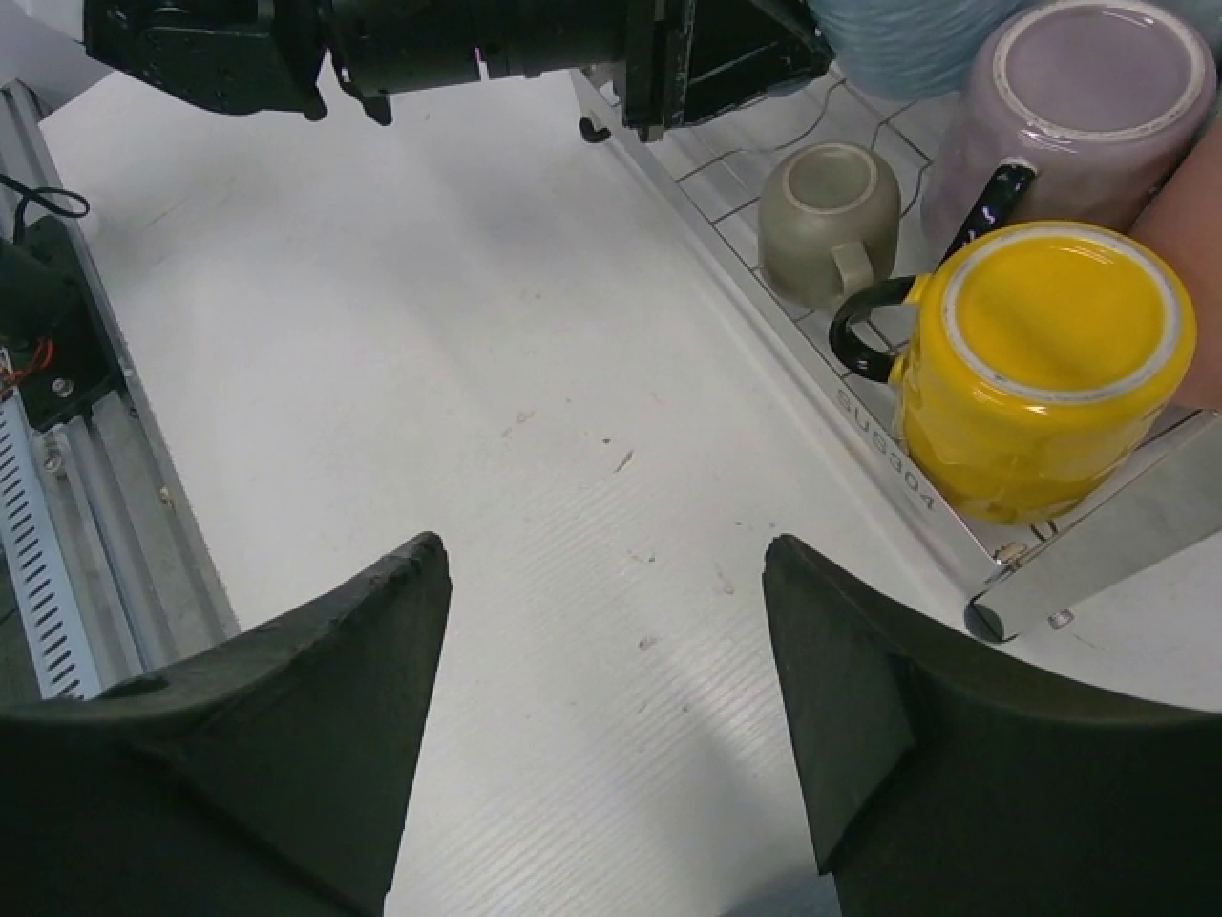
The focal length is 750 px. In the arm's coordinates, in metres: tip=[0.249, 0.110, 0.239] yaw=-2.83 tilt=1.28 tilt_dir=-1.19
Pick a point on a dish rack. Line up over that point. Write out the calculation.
Dish rack: at (1024, 574)
Spot straight below the gripper: (719, 678)
Gap right in the picture ≈ 0.119 m
Gap up in the picture ≈ 0.025 m
Picture right, in the arm's axes = (cos(yaw), sin(yaw)) = (cos(-2.83), sin(-2.83)) = (-0.952, -0.307)
Picture up, in the arm's axes = (-sin(yaw), cos(yaw)) = (0.307, -0.952)
Move = gap right × picture right + gap up × picture up = 0.119 × (-0.952, -0.307) + 0.025 × (0.307, -0.952) = (-0.106, -0.060) m
Goal = tip + move = (0.249, 0.110) + (-0.106, -0.060) = (0.143, 0.050) m
Distance to move = √((-0.106)² + (-0.060)²) = 0.122 m
Lined up before moving (within 0.02 m)? 0.122 ≥ 0.02, so no
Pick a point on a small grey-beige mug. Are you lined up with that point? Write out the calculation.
Small grey-beige mug: at (829, 201)
Spot straight below the gripper: (719, 678)
Gap right in the picture ≈ 0.067 m
Gap up in the picture ≈ 0.186 m
Picture right, in the arm's axes = (cos(yaw), sin(yaw)) = (cos(-2.83), sin(-2.83)) = (-0.952, -0.307)
Picture up, in the arm's axes = (-sin(yaw), cos(yaw)) = (0.307, -0.952)
Move = gap right × picture right + gap up × picture up = 0.067 × (-0.952, -0.307) + 0.186 × (0.307, -0.952) = (-0.007, -0.198) m
Goal = tip + move = (0.249, 0.110) + (-0.007, -0.198) = (0.242, -0.088) m
Distance to move = √((-0.007)² + (-0.198)²) = 0.198 m
Lined up (within 0.02 m)? 0.198 ≥ 0.02, so no
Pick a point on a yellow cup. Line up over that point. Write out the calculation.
Yellow cup: at (1054, 339)
Spot straight below the gripper: (719, 678)
Gap right in the picture ≈ 0.126 m
Gap up in the picture ≈ 0.087 m
Picture right, in the arm's axes = (cos(yaw), sin(yaw)) = (cos(-2.83), sin(-2.83)) = (-0.952, -0.307)
Picture up, in the arm's axes = (-sin(yaw), cos(yaw)) = (0.307, -0.952)
Move = gap right × picture right + gap up × picture up = 0.126 × (-0.952, -0.307) + 0.087 × (0.307, -0.952) = (-0.093, -0.122) m
Goal = tip + move = (0.249, 0.110) + (-0.093, -0.122) = (0.156, -0.012) m
Distance to move = √((-0.093)² + (-0.122)²) = 0.153 m
Lined up before moving (within 0.02 m)? 0.153 ≥ 0.02, so no
